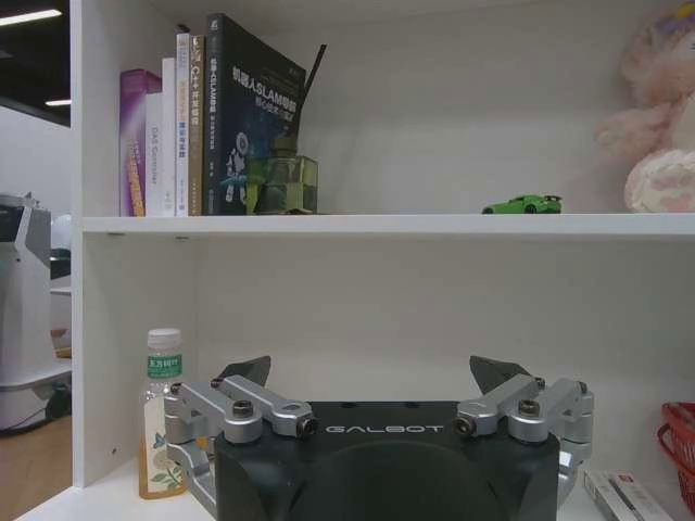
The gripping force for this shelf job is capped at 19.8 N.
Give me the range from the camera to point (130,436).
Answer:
Approximately 0.609 m
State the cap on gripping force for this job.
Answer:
The gripping force is capped at 19.8 N.
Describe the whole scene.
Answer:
A black and silver robot gripper faces a white shelving unit. The upper shelf holds a row of books, a greenish glass bottle, a green toy car and a pink plush toy, while the lower one has a drink bottle on the left and a small white box and a red basket on the right. Part of a room with white equipment shows past the left edge of the shelves.
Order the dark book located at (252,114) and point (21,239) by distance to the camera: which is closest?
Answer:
The dark book located at (252,114)
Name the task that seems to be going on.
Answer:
Possibly picking or arranging items on shelves.
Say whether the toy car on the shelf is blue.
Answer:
No, it's green.
